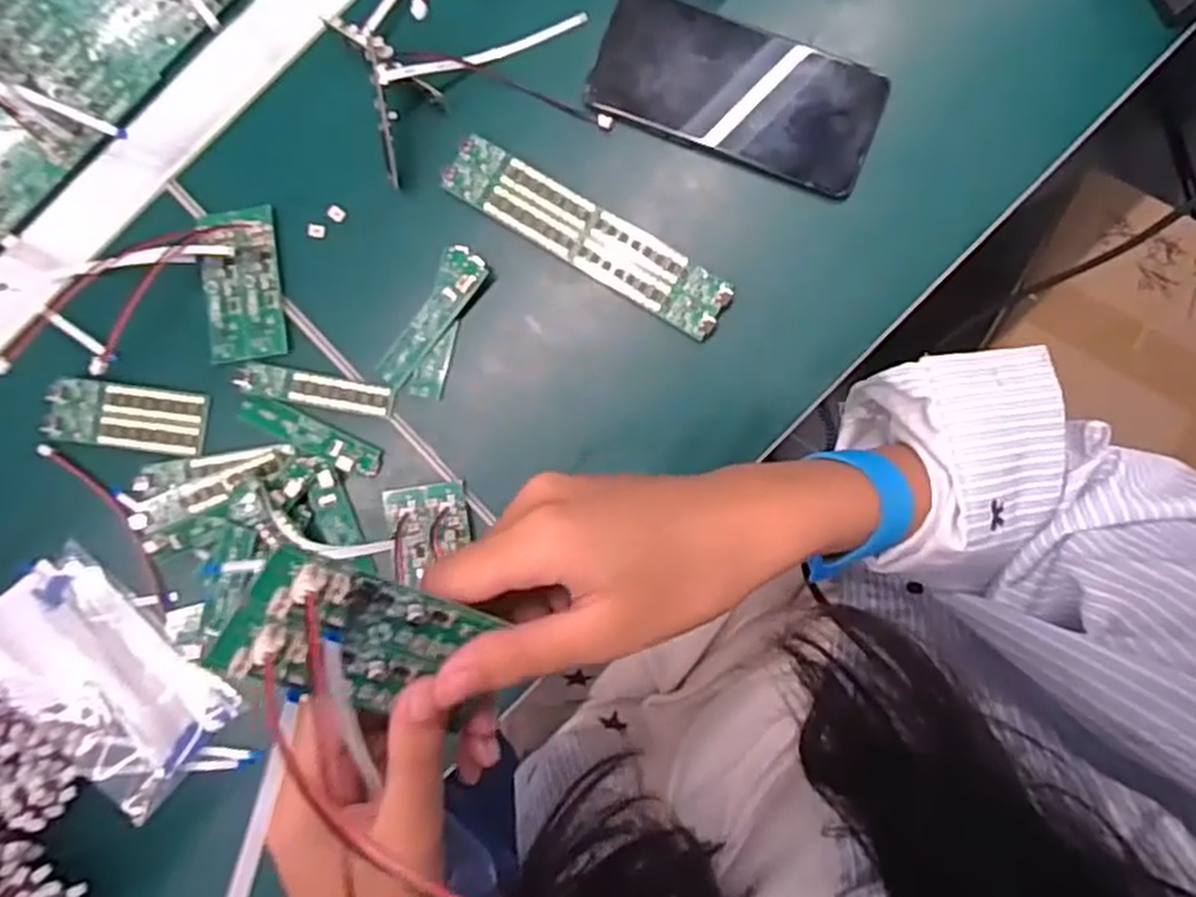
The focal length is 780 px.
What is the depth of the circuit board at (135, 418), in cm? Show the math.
Endpoints: (45, 406), (207, 427)
Real size: about 9.1 cm
Size in the image = sqrt((207 - 45)^2 + (427 - 406)^2) = 163 px
Depth = focal length * real size / size in the image = 780 * 9.1 / 163 = 43.5 cm
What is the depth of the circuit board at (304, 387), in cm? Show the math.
Endpoints: (234, 375), (393, 405)
Real size: about 9.0 cm
Size in the image = sqrt((393 - 234)^2 + (405 - 375)^2) = 162 px
Depth = focal length * real size / size in the image = 780 * 9.0 / 162 = 43.3 cm
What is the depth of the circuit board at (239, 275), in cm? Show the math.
Endpoints: (232, 211), (251, 361)
Real size: about 8.5 cm
Size in the image = sqrt((251 - 232)^2 + (361 - 211)^2) = 151 px
Depth = focal length * real size / size in the image = 780 * 8.5 / 151 = 43.9 cm
